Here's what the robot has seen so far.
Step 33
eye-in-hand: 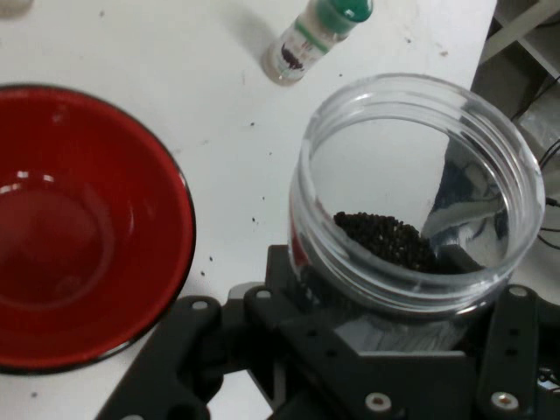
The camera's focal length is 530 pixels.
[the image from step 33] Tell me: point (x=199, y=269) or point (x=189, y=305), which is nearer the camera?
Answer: point (x=189, y=305)
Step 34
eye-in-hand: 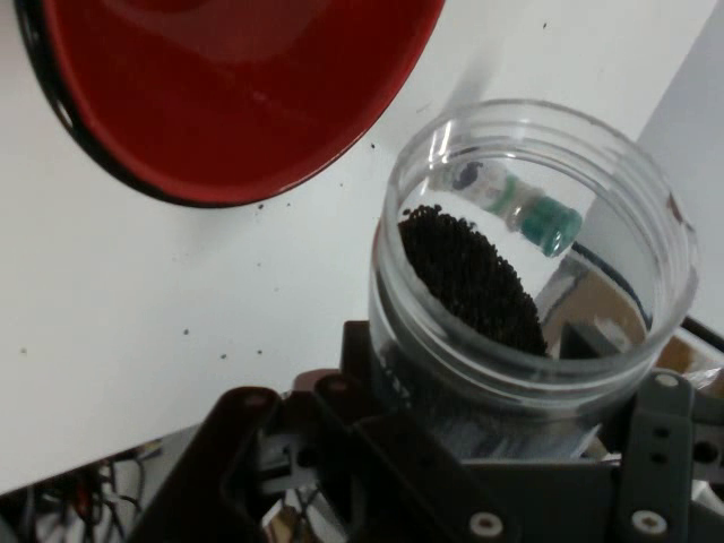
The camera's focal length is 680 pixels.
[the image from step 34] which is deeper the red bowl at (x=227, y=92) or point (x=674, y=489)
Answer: red bowl at (x=227, y=92)
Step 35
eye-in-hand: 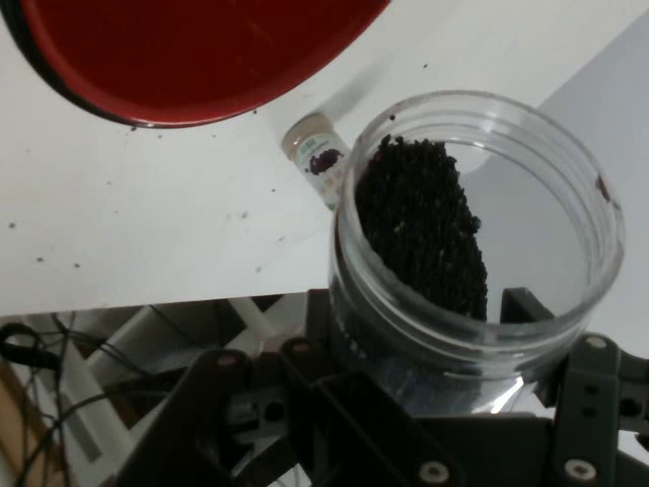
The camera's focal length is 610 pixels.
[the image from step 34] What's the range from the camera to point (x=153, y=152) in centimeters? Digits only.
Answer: 19.6
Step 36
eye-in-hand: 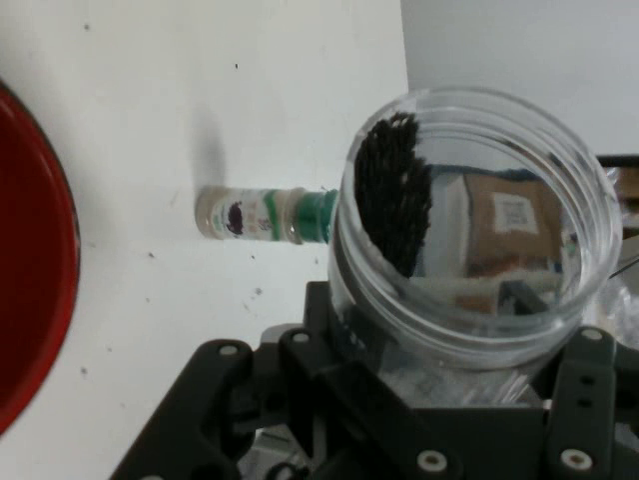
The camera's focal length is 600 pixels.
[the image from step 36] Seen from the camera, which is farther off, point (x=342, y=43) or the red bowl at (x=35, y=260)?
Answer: point (x=342, y=43)
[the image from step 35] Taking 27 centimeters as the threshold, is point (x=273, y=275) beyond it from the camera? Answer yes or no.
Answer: Yes
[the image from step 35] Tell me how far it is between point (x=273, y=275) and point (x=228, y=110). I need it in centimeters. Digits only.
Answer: 42.3
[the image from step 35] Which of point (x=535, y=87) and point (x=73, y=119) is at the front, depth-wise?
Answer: point (x=73, y=119)
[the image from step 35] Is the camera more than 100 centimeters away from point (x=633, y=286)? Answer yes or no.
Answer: No
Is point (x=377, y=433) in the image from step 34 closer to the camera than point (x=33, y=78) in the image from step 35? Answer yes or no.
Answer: Yes
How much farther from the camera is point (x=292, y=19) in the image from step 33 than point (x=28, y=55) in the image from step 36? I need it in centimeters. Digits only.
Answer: 17.1
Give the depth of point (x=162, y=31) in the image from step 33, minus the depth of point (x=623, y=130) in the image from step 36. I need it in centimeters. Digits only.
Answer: -46.3
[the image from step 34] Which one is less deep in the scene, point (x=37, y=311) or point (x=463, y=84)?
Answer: point (x=37, y=311)
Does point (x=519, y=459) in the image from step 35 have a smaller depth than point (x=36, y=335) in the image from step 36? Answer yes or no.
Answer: Yes
